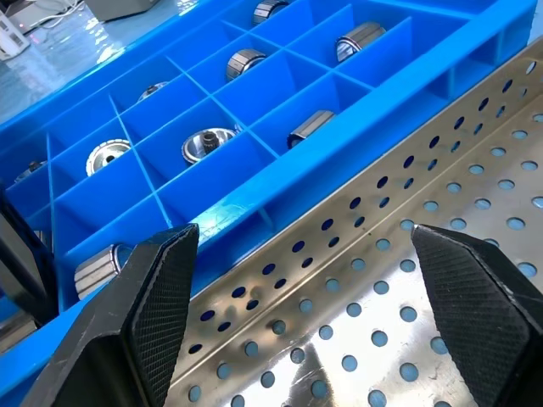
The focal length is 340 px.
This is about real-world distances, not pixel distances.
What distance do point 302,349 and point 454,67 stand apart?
0.420 feet

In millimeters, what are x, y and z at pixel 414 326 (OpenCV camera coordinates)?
(57, 47, 129)

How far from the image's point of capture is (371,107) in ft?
0.413

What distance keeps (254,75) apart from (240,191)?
0.118 metres

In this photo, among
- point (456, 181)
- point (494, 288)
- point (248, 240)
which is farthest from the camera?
point (456, 181)

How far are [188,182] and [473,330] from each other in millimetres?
132

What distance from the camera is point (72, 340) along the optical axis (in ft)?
0.180

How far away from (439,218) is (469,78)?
62mm

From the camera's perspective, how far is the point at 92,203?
19.6 cm

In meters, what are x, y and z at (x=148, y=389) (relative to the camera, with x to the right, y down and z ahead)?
(-0.022, 0.035, 0.063)

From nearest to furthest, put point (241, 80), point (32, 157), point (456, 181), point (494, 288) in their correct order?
point (494, 288) → point (456, 181) → point (241, 80) → point (32, 157)

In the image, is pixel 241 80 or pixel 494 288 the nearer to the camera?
pixel 494 288

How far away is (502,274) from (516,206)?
0.324 feet

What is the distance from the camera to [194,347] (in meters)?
0.136

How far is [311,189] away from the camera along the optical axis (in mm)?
128

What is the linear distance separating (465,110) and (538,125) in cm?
5.0

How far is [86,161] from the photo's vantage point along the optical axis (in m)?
0.231

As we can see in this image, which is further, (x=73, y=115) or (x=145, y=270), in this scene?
(x=73, y=115)

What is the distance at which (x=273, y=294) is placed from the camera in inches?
5.75

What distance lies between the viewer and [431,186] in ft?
0.532

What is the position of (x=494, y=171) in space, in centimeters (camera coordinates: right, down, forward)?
(10.8, -1.6, 15.6)

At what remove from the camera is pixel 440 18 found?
17.0 cm
